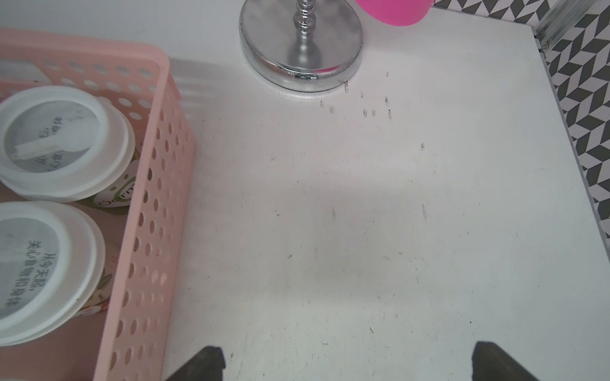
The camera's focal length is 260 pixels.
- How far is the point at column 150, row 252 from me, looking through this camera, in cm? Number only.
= 17.2
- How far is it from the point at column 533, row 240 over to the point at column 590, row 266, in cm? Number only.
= 7.5
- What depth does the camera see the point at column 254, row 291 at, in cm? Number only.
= 22.4
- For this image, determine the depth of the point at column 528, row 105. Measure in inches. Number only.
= 13.5
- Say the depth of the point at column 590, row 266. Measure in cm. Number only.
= 26.2
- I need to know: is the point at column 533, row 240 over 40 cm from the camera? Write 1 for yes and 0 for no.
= 0
